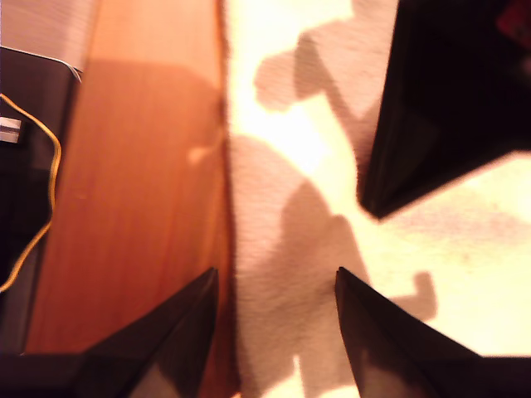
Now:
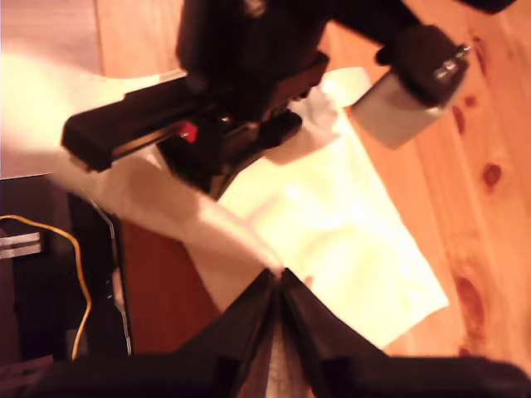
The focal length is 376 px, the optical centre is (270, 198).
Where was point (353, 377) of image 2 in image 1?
on the gripper
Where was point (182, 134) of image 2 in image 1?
moved
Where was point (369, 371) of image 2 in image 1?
on the gripper
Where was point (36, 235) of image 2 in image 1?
[18, 123]
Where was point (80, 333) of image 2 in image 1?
[33, 247]
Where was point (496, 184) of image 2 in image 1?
out of view
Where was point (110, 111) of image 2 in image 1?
moved
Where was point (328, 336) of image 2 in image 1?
on the gripper
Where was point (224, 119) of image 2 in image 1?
moved
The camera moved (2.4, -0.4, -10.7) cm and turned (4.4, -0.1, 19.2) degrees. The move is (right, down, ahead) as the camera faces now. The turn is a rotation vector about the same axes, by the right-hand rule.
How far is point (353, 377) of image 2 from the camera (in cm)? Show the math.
In image 1: it moves with the camera, so can't triangulate
Depth ≈ 5.3 cm
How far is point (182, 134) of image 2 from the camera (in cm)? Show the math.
In image 1: it moved, so can't triangulate
Depth ≈ 16.5 cm
